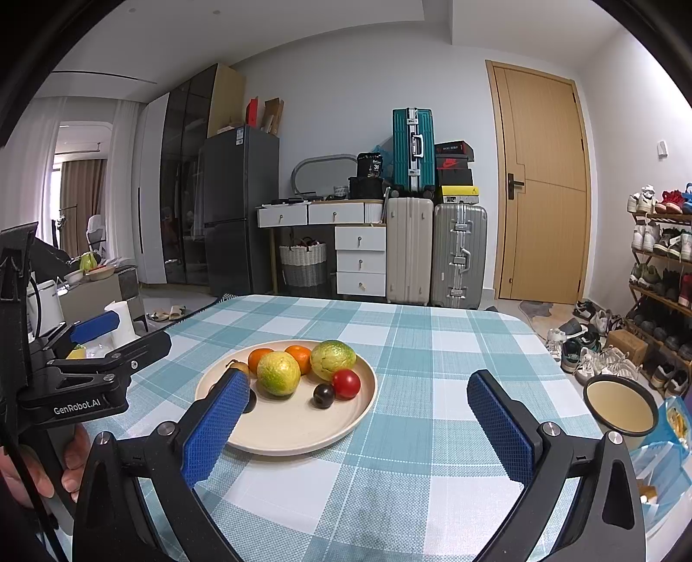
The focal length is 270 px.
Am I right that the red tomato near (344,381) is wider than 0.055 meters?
no
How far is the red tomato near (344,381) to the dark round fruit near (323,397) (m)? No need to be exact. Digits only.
0.03
